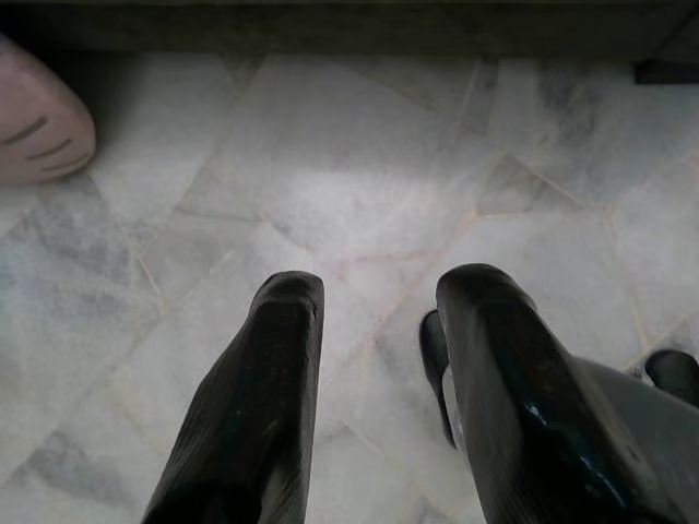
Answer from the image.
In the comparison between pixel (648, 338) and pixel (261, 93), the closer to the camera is pixel (648, 338).
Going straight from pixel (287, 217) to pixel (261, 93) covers 213 millimeters.
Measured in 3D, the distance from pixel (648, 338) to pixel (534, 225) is 213 millimeters.
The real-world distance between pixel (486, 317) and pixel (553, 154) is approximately 641 millimeters.
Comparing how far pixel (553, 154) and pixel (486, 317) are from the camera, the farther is pixel (553, 154).
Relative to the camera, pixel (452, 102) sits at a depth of 662 millimeters.
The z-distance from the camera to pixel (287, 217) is 682 millimeters.
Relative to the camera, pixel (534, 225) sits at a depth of 630 millimeters.
